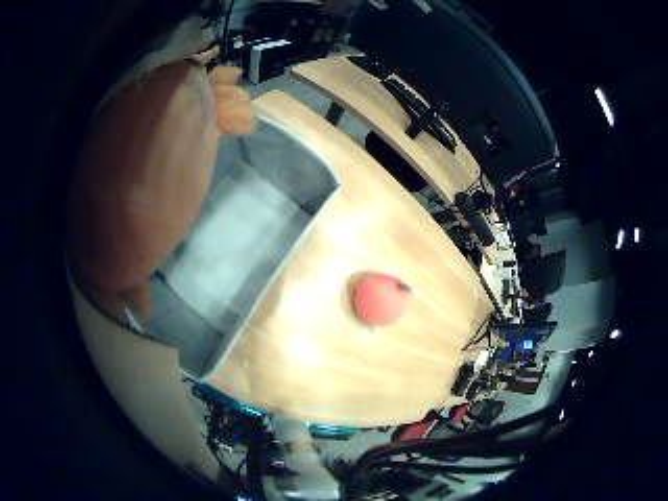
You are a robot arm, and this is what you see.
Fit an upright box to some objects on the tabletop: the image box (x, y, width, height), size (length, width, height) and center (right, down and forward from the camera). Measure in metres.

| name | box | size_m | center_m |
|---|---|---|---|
| pink round fruit | [353, 273, 58, 53] | [0.102, 0.102, 0.092] | [0.085, 0.106, 0.334] |

